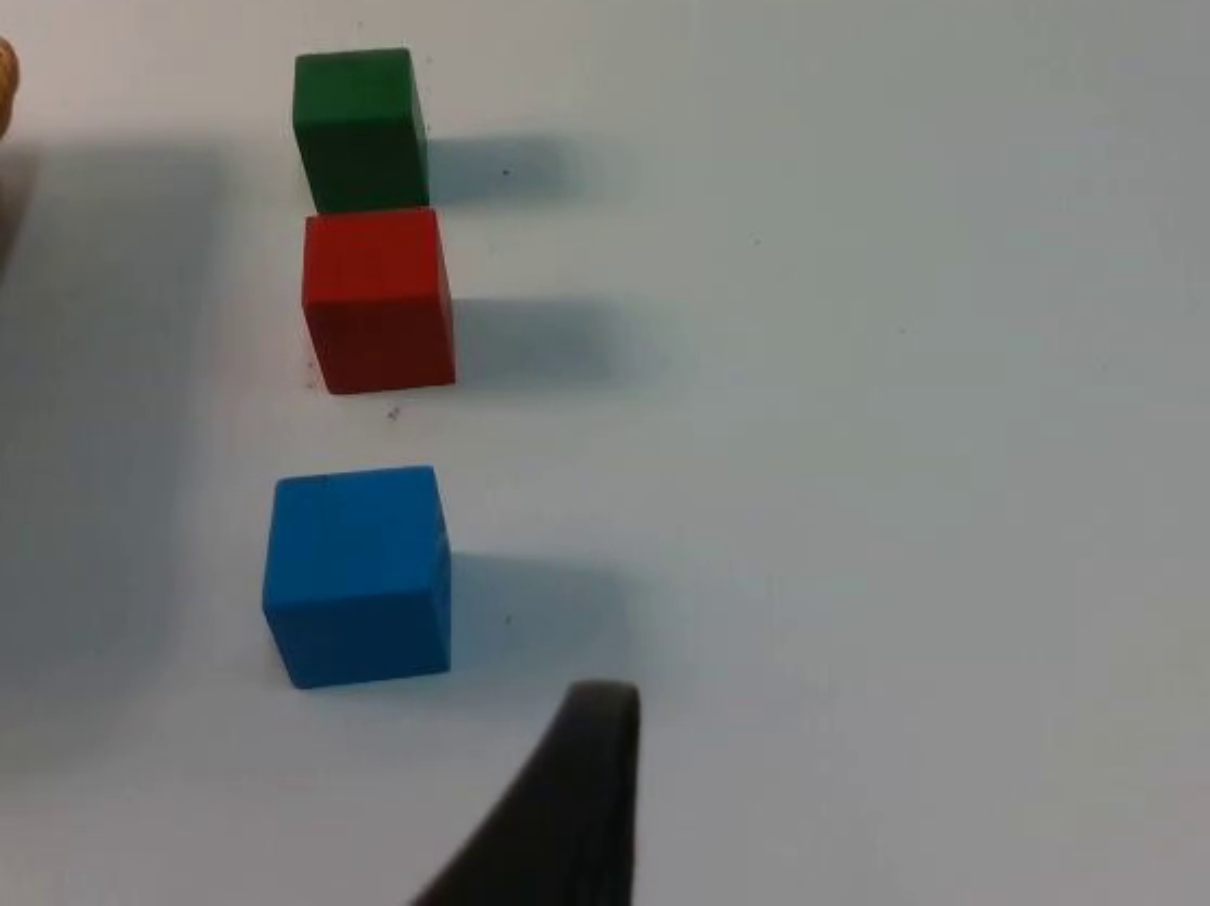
Sorting the red cube at (378, 308) and the green cube at (358, 124) by pixel row counted from the top, smallest first, which ends up first in the list: the green cube at (358, 124) or the red cube at (378, 308)?
the green cube

If air were blown at the green cube at (358, 124) from the photo's middle outward, which way would the green cube at (358, 124) be pushed, right or left?
left

Pushing the green cube at (358, 124) leftward: does that bring it nearer the image centre?
no

